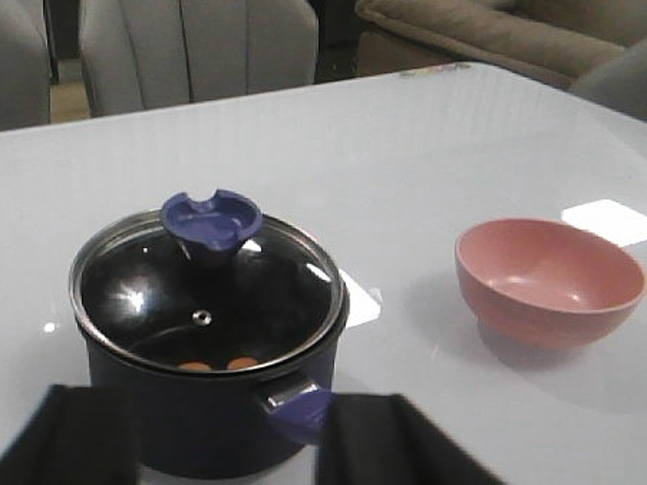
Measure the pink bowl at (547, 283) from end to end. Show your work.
Actual size ≈ 12.9 cm
Edge pixels: (459, 283), (646, 283)
Apparent size = 646 − 459 = 187 px
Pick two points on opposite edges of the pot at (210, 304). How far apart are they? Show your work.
Actual size ≈ 16.4 cm
Edge pixels: (161, 208), (277, 463)
Apparent size = √((277 − 161)² + (463 − 208)²) = 280 px
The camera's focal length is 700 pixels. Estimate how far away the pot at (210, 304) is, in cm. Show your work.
Depth = focal length × actual size ÷ apparent size = 700 × 16.4 ÷ 280 = 41.0 cm
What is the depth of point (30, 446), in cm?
9.7
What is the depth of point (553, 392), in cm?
49.2
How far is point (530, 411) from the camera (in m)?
0.475
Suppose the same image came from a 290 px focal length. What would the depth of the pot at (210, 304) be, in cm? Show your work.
Depth = focal length × actual size ÷ apparent size = 290 × 16.4 ÷ 280 = 17.0 cm
